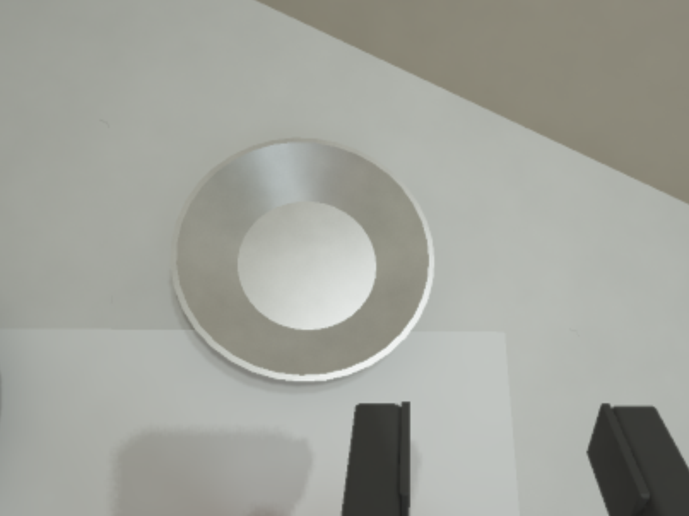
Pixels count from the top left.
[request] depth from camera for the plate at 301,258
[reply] about 310 millimeters
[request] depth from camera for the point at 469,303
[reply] about 312 millimeters
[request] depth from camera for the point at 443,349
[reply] about 300 millimeters
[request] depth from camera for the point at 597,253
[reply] about 330 millimeters
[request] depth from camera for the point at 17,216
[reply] about 315 millimeters
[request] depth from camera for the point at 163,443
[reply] about 274 millimeters
